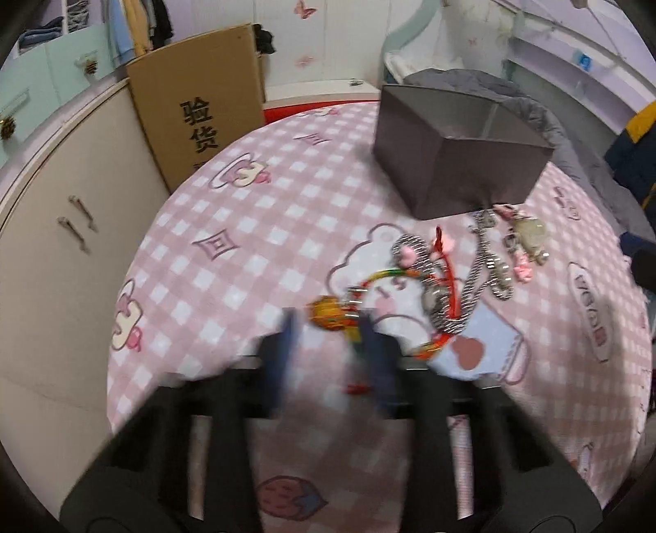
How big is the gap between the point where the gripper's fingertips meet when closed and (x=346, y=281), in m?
0.024

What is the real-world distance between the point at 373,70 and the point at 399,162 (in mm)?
1584

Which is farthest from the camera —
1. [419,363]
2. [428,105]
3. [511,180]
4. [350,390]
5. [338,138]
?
[338,138]

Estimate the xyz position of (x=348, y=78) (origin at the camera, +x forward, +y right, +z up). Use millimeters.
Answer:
(1317, 118, 1101)

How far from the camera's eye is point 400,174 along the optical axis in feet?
0.586

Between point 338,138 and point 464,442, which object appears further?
point 338,138

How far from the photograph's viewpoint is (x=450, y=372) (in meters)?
0.110

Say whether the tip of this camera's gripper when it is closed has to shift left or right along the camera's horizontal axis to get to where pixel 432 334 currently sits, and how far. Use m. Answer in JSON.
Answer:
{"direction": "right", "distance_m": 0.055}

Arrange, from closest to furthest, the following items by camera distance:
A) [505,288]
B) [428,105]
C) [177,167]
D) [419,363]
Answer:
1. [419,363]
2. [505,288]
3. [428,105]
4. [177,167]

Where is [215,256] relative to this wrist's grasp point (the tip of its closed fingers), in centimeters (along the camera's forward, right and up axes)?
(1.8, -7.2, 3.3)

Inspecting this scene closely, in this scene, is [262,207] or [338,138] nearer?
[262,207]

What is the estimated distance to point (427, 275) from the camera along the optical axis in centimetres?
14.4

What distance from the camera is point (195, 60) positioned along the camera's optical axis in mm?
523

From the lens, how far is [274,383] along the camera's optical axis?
0.076 metres

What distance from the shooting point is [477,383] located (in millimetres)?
66

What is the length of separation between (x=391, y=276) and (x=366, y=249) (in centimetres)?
2.4

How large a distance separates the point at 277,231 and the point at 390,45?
1647mm

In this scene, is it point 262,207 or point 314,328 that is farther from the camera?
point 262,207

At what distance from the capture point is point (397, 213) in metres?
0.175

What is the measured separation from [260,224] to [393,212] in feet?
0.303

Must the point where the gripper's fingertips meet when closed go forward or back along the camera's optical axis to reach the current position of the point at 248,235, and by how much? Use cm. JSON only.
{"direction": "forward", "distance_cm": 2.9}

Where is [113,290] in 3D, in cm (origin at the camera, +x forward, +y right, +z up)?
(47.0, -55.9, -9.6)

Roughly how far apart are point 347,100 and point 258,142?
3.864 ft

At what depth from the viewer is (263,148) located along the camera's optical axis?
22.2 cm

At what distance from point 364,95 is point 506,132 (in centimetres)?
120.8

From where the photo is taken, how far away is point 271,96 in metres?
1.122

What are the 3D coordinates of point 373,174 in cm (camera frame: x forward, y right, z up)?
(20.0, 3.6, 6.5)
